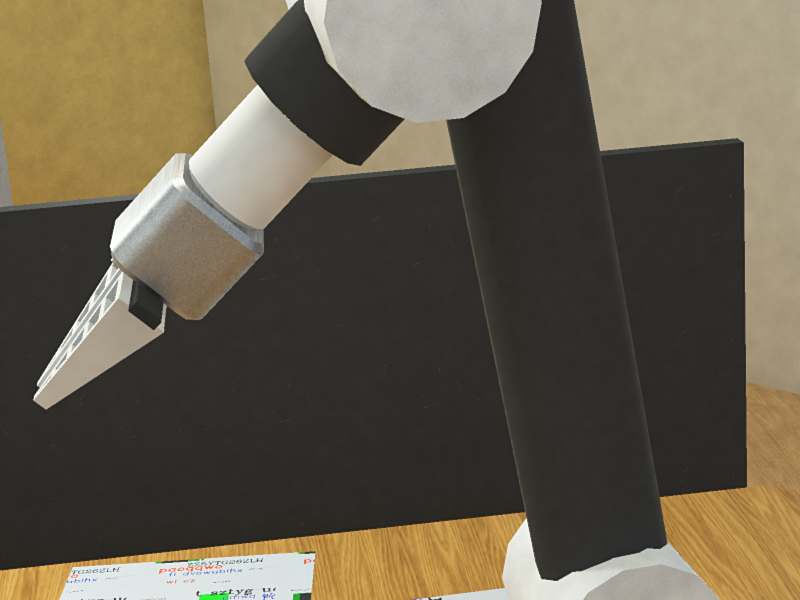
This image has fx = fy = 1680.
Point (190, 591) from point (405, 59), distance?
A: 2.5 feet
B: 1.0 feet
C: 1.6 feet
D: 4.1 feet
A
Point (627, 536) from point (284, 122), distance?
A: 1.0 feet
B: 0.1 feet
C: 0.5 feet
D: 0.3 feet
A
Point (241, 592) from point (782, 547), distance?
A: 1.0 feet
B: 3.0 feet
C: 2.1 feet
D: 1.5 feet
D
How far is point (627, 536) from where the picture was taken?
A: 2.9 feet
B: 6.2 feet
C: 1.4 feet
A
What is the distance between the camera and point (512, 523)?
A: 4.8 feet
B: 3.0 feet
A
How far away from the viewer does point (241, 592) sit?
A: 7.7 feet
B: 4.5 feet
B
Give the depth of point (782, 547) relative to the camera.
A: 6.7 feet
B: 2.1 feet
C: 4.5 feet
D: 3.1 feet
C
